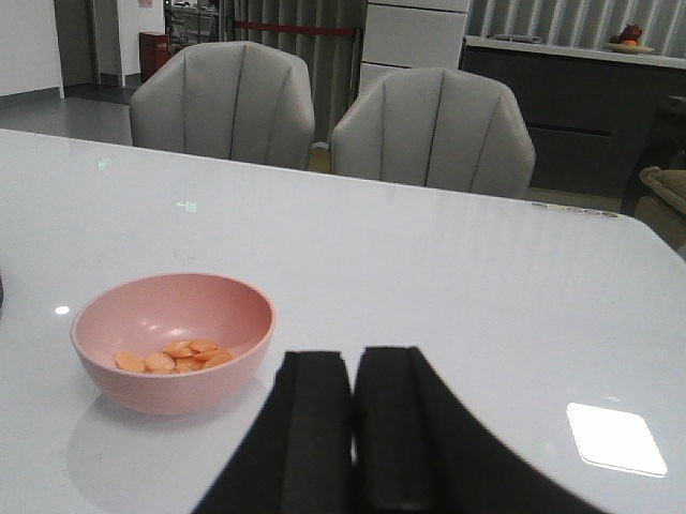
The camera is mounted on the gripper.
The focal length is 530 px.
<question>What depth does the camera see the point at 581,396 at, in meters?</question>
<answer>Roughly 0.425m from the viewpoint.</answer>
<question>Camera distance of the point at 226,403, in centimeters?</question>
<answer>37.8cm from the camera.</answer>
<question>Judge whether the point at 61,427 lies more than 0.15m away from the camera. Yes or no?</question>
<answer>Yes.</answer>
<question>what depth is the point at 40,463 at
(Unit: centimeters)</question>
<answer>I'd say 31.7cm.</answer>
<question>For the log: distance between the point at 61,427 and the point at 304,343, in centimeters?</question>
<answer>19.0cm</answer>
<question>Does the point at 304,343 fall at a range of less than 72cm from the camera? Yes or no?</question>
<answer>Yes.</answer>
